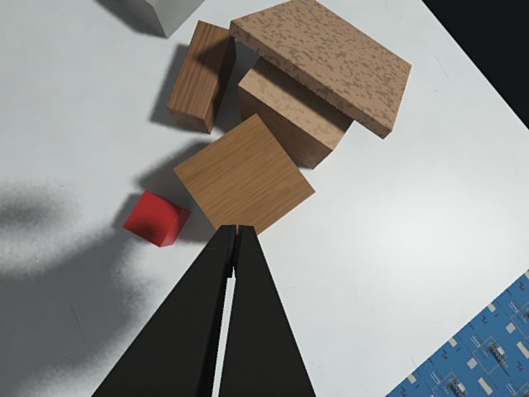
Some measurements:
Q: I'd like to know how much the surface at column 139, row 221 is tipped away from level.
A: 0°.
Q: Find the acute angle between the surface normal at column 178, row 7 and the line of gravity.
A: 90°.
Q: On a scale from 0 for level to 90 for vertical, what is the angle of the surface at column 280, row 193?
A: 0°.
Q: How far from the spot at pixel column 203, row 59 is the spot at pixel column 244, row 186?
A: 10.7 cm.
